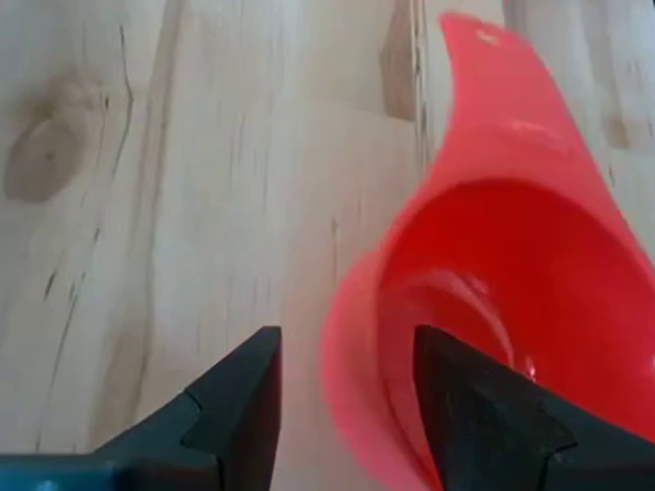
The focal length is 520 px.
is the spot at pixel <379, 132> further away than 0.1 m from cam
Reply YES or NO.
YES.
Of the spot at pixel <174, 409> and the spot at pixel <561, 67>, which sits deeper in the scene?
The spot at pixel <561, 67>.
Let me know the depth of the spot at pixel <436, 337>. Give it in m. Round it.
0.10 m.
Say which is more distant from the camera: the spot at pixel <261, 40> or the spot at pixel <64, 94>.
The spot at pixel <261, 40>.
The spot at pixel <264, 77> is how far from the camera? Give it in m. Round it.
0.17 m.
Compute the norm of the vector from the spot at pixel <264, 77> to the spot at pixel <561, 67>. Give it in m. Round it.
0.13 m.
